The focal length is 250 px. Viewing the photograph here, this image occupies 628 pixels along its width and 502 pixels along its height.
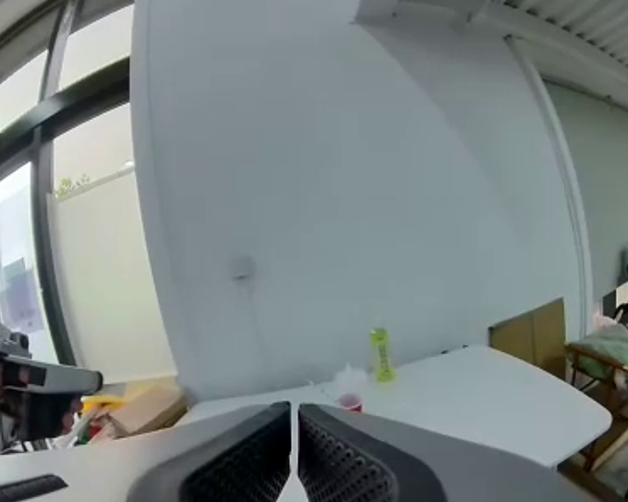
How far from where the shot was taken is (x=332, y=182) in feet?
3.29

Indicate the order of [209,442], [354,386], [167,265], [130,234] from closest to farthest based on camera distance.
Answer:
1. [209,442]
2. [354,386]
3. [167,265]
4. [130,234]

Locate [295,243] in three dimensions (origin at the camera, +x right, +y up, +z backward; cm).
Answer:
(-7.0, 3.0, -97.2)

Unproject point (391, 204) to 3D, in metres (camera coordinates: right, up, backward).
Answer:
(0.316, 0.191, -1.024)

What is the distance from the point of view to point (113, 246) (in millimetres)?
1134

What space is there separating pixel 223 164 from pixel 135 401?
99.4 centimetres

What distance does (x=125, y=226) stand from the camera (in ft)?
3.76

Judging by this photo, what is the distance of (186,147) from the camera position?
950 millimetres

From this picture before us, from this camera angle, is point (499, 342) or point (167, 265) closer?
point (167, 265)

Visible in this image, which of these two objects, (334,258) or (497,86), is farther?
(497,86)

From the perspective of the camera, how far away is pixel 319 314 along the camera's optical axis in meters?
0.96

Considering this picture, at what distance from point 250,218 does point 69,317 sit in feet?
4.18

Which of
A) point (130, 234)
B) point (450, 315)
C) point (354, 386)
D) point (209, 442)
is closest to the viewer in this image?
point (209, 442)

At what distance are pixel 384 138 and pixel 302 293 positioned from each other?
0.74m

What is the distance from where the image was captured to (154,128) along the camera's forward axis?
94.0cm

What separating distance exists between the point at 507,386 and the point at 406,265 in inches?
22.77

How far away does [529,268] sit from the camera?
109.0 cm

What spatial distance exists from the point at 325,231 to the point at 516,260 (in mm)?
955

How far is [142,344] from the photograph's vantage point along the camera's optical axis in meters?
1.11

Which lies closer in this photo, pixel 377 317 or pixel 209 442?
pixel 209 442

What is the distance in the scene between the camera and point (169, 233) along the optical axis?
91.9 cm

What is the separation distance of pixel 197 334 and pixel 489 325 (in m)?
1.29

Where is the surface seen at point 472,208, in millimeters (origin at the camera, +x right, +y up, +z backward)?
(718, 204, -1069)
